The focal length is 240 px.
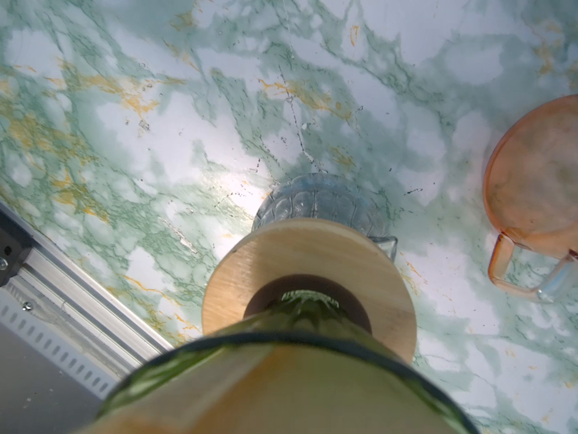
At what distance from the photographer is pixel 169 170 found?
8.83 inches

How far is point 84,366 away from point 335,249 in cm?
36.1

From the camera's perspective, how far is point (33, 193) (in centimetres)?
25.9

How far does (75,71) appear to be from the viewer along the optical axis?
0.712 ft

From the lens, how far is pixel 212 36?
0.187 m

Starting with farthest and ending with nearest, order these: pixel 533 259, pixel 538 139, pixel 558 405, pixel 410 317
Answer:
pixel 558 405 > pixel 533 259 > pixel 538 139 > pixel 410 317

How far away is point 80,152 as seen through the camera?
0.237 meters

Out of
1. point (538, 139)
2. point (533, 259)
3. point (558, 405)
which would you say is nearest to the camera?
point (538, 139)

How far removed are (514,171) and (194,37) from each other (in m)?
0.248

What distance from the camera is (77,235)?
10.37 inches

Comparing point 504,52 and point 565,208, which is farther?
point 504,52

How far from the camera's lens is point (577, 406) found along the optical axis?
20.7 centimetres

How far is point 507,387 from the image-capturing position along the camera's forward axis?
0.217m

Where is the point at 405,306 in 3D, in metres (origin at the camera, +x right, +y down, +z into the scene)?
(0.051, 0.036, 0.100)

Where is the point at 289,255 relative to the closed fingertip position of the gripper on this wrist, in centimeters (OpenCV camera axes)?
(-0.9, -3.3, 0.8)

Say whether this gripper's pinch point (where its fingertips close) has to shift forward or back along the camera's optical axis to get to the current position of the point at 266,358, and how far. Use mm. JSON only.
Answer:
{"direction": "back", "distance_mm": 36}

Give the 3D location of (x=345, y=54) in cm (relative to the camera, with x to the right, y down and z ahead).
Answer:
(4.2, -11.2, 17.1)

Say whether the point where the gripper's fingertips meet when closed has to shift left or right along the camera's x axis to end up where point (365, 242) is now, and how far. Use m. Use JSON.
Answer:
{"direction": "right", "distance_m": 0.022}

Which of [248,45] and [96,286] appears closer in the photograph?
[248,45]

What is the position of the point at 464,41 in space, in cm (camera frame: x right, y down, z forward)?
(12.2, -11.5, 15.2)

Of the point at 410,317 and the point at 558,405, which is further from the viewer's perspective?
the point at 558,405

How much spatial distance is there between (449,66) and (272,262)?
0.178 m

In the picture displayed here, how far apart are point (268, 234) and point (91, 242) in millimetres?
244

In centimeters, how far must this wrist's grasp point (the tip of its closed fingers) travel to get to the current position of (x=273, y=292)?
2.8

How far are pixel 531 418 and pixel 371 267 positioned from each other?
299 millimetres

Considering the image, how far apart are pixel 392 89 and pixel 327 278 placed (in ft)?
0.474

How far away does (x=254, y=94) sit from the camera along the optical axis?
191 millimetres
